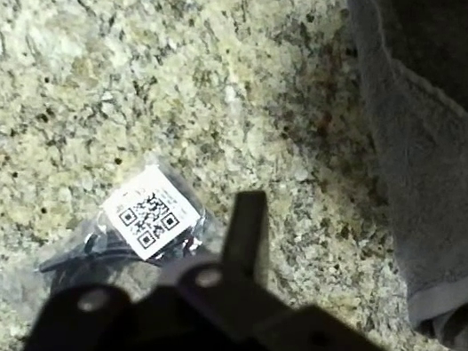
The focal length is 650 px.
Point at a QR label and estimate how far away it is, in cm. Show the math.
Pixel: (151, 213)
Edge pixels: (126, 183), (172, 240)
Size in pixels = sqrt((172 - 126)^2 + (240 - 183)^2) = 73 px
True size ≈ 5.2 cm
Distance from the camera = focal length * true size / size in pixels = 650 * 5.2 / 73 = 46.3 cm
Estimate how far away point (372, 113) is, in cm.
42.2
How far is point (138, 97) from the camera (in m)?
0.463
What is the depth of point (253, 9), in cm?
43.6
